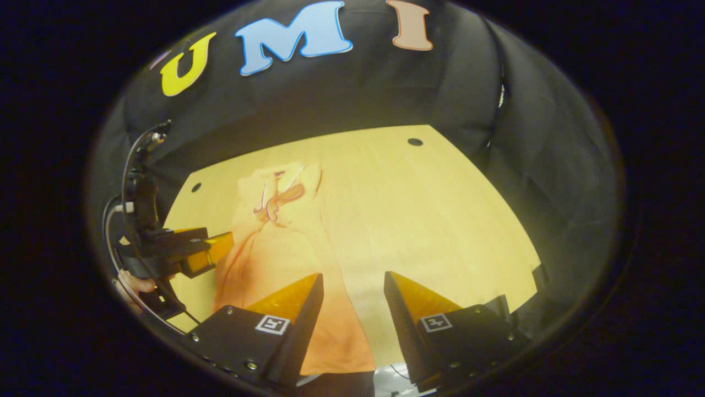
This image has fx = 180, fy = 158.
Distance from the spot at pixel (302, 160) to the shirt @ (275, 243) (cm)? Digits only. 31.5
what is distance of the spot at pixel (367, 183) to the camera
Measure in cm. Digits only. 43.7
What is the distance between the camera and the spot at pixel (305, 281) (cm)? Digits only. 12.4
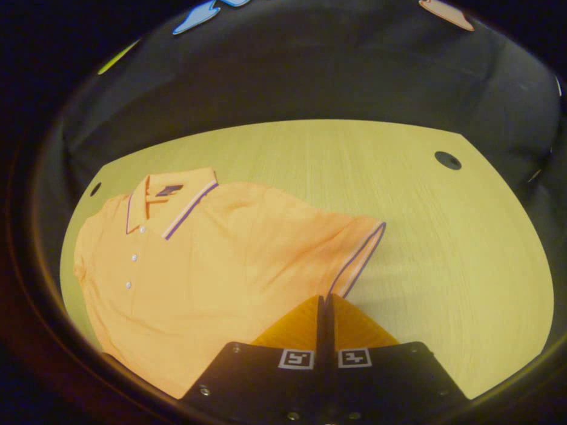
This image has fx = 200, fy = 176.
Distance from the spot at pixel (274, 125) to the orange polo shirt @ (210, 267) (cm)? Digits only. 33.6
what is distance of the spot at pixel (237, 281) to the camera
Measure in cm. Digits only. 16.7
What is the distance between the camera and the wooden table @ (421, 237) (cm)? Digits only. 16.0
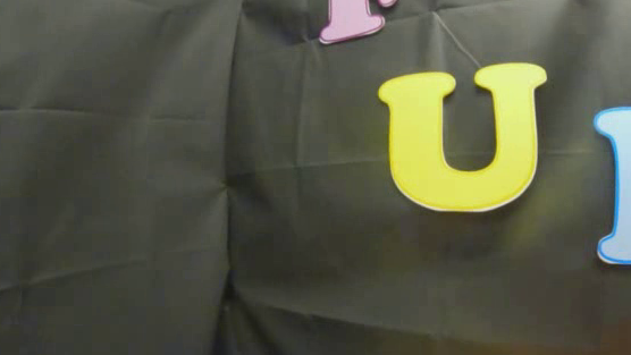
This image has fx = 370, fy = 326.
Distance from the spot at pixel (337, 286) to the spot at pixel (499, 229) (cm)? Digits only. 42.3
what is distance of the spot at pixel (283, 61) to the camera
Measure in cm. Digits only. 119.6
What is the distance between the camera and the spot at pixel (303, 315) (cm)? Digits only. 89.6
